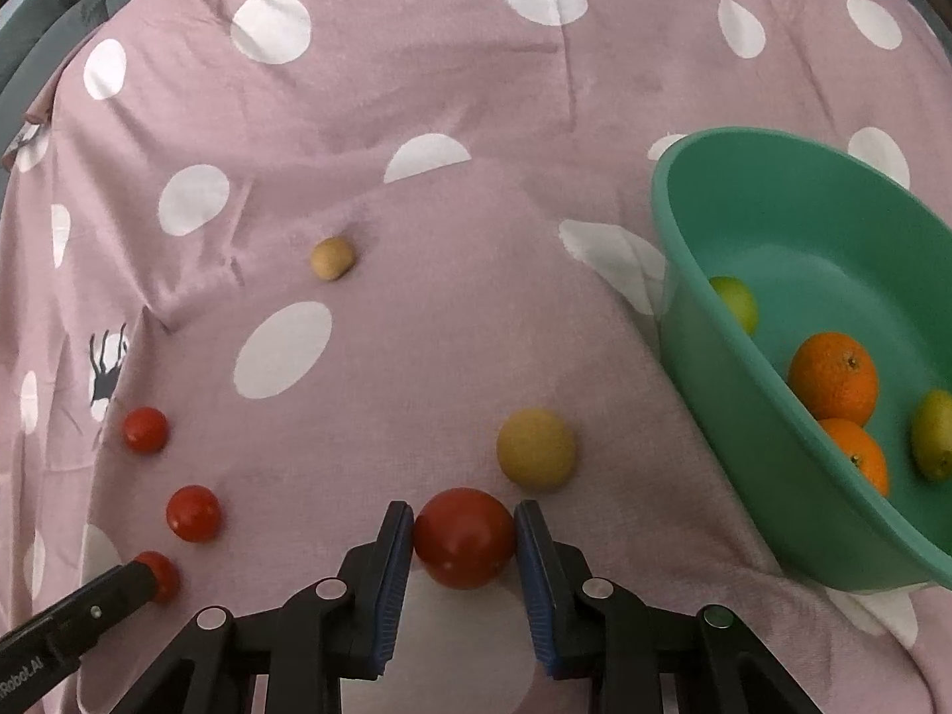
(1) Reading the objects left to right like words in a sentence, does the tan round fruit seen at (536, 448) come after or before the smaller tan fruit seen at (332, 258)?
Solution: After.
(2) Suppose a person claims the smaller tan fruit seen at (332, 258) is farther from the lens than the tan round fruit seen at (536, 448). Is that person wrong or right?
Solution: Right.
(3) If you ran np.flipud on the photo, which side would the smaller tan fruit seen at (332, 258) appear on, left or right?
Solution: Left.
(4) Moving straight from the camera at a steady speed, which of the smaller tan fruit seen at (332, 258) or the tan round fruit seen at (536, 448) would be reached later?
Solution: The smaller tan fruit.
